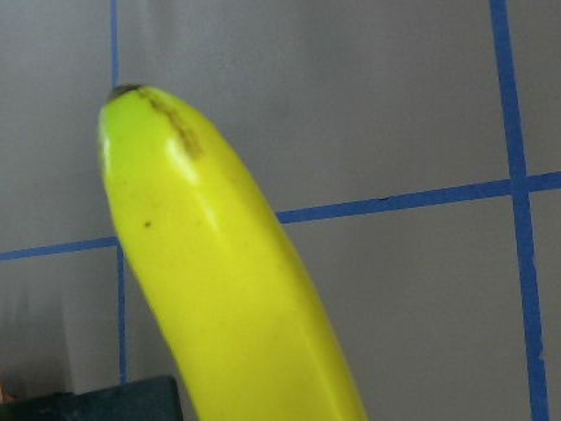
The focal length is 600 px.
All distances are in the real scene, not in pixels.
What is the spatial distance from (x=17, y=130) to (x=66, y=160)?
0.414 ft

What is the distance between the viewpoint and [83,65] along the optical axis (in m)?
0.675

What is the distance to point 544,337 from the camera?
357 mm

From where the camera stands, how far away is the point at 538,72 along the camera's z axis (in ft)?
1.211

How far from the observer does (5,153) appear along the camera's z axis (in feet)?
2.543

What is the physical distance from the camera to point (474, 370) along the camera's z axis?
0.381 meters

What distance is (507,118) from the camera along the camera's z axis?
379 millimetres

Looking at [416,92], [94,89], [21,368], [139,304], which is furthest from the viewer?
[21,368]

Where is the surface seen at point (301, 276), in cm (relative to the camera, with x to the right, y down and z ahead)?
(0.5, 1.6, 14.5)

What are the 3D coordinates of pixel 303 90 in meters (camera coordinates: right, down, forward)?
(0.018, -0.096, 0.480)

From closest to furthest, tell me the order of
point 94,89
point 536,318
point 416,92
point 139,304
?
point 536,318
point 416,92
point 139,304
point 94,89

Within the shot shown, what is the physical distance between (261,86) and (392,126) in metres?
0.133

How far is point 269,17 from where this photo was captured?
506 mm

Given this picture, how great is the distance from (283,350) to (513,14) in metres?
0.325

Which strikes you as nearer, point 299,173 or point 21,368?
point 299,173

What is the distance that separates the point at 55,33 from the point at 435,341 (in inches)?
22.53

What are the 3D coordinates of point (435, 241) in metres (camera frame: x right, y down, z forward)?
(0.104, 0.021, 0.404)

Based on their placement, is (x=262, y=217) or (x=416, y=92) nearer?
(x=262, y=217)

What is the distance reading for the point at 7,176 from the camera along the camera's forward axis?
2.534 feet

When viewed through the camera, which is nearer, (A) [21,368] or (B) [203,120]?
(B) [203,120]

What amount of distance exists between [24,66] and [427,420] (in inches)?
25.26

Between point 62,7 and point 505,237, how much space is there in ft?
1.895

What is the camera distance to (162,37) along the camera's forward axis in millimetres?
591
